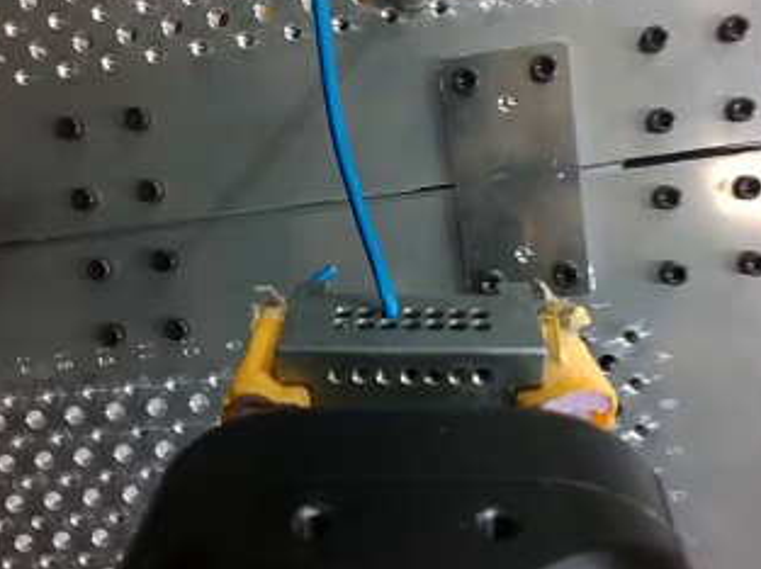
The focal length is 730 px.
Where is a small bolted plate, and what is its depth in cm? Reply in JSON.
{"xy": [516, 171], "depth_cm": 31.4}
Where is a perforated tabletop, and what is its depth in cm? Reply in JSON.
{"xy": [18, 290], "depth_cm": 34.8}
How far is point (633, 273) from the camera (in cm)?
31.8
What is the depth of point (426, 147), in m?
0.32
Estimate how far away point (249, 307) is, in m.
0.34
